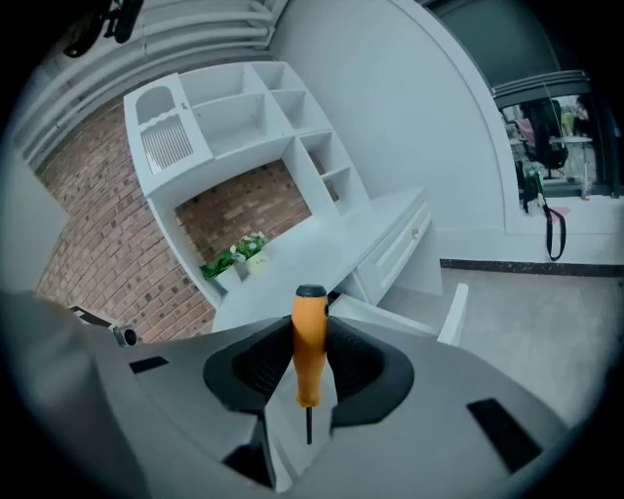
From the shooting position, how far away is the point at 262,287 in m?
0.46

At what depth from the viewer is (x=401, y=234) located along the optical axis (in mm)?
439

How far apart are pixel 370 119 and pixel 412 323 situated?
1.13 m

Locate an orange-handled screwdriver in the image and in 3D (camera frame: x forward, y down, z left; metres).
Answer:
[309, 356], at (0.094, 0.080, 0.002)

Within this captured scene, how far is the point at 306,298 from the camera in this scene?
9.8 centimetres

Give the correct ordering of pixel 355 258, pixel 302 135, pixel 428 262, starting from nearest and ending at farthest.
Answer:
pixel 355 258 < pixel 302 135 < pixel 428 262

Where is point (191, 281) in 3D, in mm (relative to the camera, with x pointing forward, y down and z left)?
(656, 183, 653)

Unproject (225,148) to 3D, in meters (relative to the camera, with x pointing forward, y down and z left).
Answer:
(0.666, -0.554, 0.487)

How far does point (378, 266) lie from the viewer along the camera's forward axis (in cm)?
37.5

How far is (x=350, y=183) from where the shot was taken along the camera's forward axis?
2.847 ft

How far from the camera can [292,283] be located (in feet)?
1.26

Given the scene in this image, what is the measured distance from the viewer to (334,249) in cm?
44.3

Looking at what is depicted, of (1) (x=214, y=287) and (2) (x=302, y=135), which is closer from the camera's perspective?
(1) (x=214, y=287)

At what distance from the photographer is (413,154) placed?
2.321ft

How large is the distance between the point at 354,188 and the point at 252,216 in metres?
0.65

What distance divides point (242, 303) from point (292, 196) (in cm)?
73.8

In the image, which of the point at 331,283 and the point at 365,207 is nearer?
the point at 331,283

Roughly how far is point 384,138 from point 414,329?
1056mm
